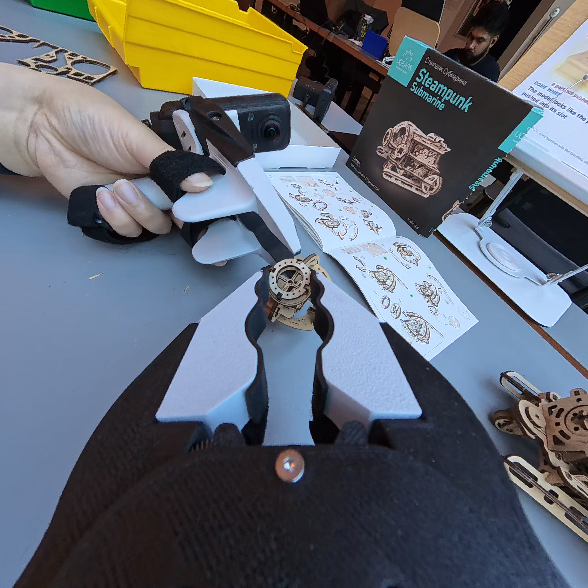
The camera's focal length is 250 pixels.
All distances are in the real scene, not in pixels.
Point (343, 117) and point (370, 80) sit about 1581 millimeters from each other.
Point (99, 167) has a depth from the camera of 175 millimeters.
As far as I can tell, point (265, 388) is 81 millimeters from the camera.
